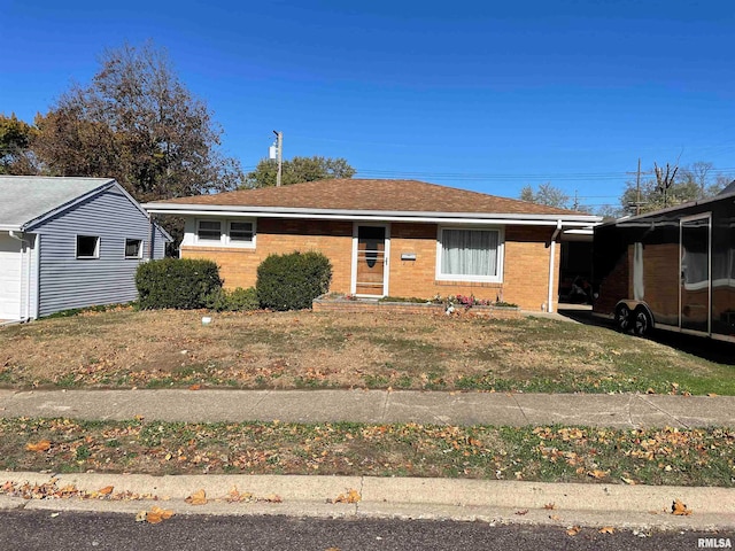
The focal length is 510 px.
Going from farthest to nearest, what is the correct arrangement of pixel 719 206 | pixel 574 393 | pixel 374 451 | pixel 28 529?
pixel 719 206
pixel 574 393
pixel 374 451
pixel 28 529

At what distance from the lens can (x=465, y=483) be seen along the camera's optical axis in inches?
156

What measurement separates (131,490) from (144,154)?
88.8ft

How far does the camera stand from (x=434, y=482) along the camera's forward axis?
3.96 m

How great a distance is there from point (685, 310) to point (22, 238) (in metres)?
15.7

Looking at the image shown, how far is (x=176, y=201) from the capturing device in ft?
48.0

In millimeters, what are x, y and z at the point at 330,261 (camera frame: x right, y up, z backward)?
(-1073, 413, -14570)

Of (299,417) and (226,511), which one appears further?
(299,417)

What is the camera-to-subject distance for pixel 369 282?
14.6 meters

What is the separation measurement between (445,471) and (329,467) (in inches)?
37.8

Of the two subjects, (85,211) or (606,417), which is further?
(85,211)

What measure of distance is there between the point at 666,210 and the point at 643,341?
2.45m

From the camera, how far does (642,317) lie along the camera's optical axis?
33.2 feet

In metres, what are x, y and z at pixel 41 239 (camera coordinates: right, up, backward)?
(-9.14, 1.02, -14.23)

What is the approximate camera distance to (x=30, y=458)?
444 centimetres

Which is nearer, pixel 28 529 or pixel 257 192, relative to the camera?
pixel 28 529

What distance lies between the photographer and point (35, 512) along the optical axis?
368 centimetres

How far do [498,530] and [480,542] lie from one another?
22 centimetres

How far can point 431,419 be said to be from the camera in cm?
538

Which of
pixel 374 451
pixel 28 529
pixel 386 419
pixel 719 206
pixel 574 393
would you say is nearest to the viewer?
pixel 28 529

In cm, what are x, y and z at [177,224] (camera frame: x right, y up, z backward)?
(-1126, 303, -3003)

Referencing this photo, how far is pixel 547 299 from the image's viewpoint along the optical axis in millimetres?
13898

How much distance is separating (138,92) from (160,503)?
28.7 meters
